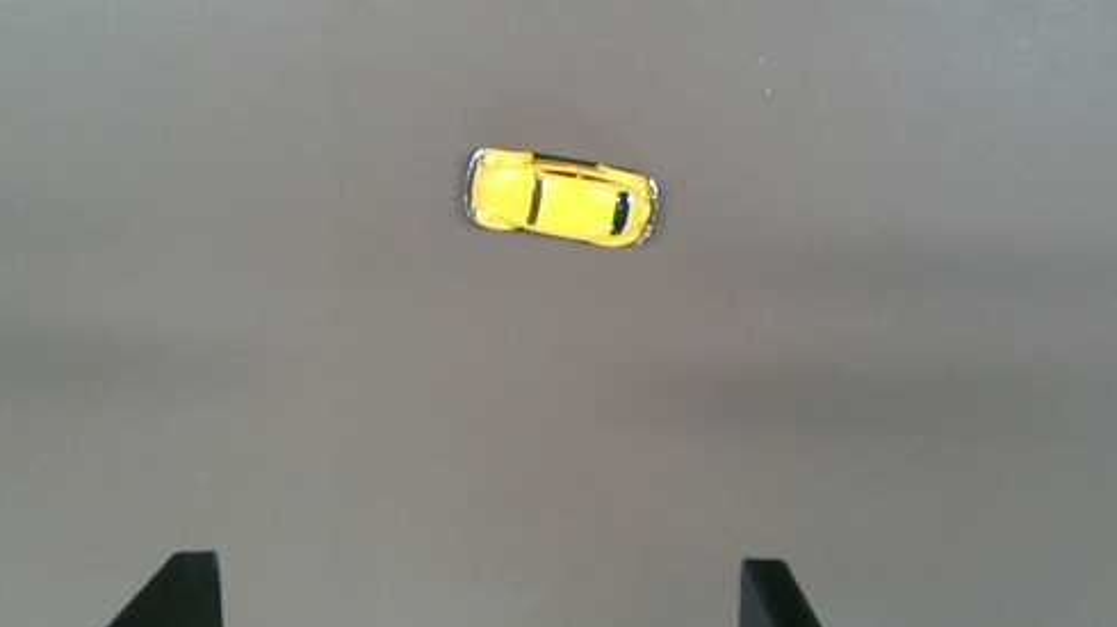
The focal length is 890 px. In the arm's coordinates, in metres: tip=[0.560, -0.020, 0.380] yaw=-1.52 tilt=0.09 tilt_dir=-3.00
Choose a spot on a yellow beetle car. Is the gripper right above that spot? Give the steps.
Yellow beetle car: at (518, 190)
Where the gripper would land: (515, 230)
Error right in the image: about 0.002 m
Error up in the image: about 0.026 m
Image right, in the arm's axes = (cos(yaw), sin(yaw)) = (cos(-1.52), sin(-1.52)) = (0.051, -0.999)
Image up, in the arm's axes = (-sin(yaw), cos(yaw)) = (0.999, 0.051)
Move = error right * image right + error up * image up = 0.002 * (0.051, -0.999) + 0.026 * (0.999, 0.051) = (0.026, -0.001) m
Goal = tip + move = (0.560, -0.020) + (0.026, -0.001) = (0.586, -0.021) m
Distance to move = sqrt(0.026^2 + (-0.001)^2) = 0.026 m
Lined up (within 0.02 m)? 0.026 >= 0.02, so no
